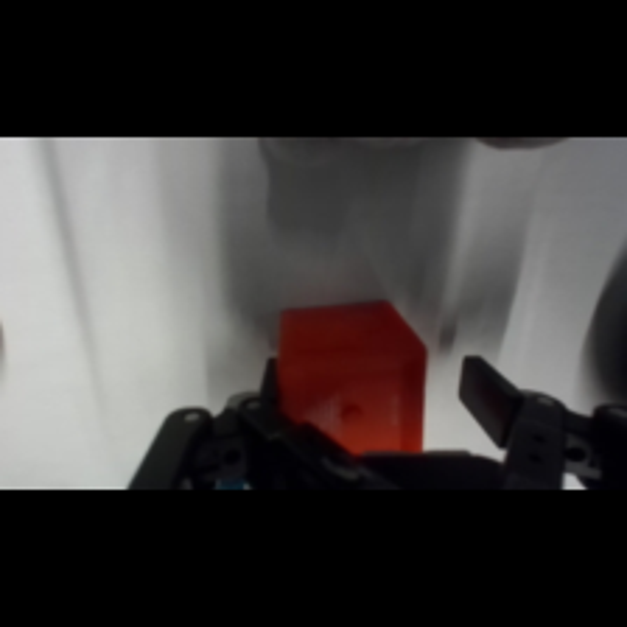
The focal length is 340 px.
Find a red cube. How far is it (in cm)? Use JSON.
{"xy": [351, 379], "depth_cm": 11.8}
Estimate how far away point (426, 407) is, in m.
0.19
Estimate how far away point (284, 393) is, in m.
0.12
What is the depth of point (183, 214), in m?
0.15
